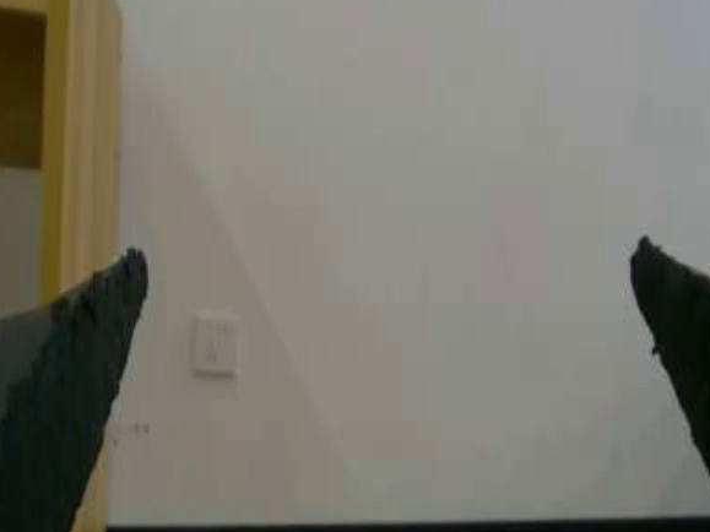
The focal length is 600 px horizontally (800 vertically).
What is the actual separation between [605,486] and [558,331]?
0.980 feet

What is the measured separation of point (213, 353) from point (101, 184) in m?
0.364

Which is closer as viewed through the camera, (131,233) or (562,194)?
(131,233)

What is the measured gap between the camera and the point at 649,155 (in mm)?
1347

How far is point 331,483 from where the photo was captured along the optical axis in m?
1.230

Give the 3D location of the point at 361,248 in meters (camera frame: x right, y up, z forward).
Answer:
(0.013, 0.028, 1.225)

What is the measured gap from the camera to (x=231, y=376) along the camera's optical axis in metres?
1.179

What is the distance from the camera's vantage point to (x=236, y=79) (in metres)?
1.159

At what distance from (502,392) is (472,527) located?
0.229 metres

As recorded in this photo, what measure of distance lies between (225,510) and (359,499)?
0.276 metres

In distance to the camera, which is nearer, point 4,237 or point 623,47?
point 4,237

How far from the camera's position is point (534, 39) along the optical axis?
1278 millimetres

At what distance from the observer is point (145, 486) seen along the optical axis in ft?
3.769

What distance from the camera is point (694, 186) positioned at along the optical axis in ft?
4.509

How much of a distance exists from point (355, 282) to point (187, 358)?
13.84 inches

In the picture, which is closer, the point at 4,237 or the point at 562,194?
the point at 4,237

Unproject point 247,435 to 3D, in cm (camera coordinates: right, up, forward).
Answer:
(-21.5, -25.4, 118.9)

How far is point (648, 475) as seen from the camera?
139.3cm

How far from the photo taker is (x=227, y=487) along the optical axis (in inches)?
46.60

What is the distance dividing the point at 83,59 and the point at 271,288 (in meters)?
0.526

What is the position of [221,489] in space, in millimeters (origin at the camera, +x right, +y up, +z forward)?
(-265, -333, 1181)
